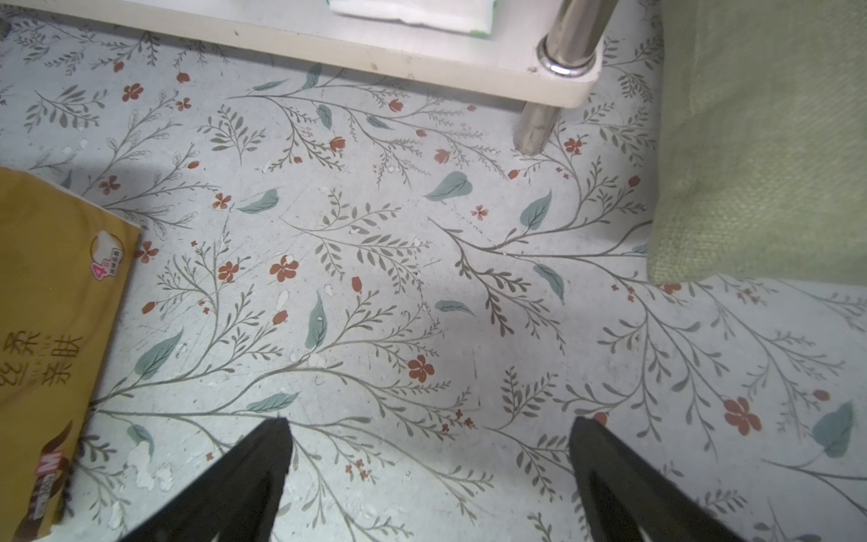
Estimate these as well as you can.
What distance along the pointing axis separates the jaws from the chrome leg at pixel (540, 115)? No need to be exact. Close to 15 cm.
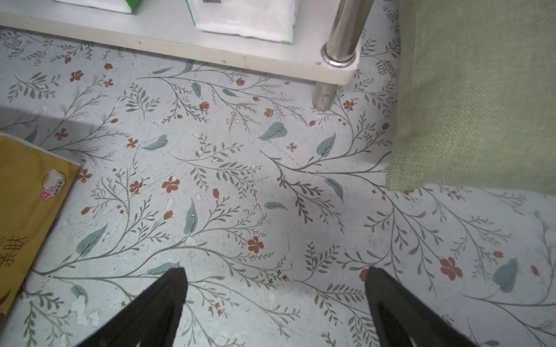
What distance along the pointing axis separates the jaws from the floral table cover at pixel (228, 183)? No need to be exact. Close to 12 cm.
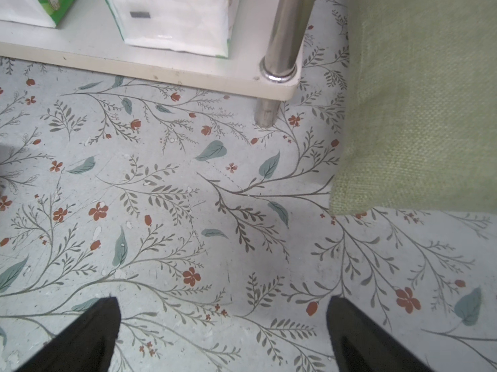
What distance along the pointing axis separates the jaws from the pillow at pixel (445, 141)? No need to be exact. Close to 6 cm.
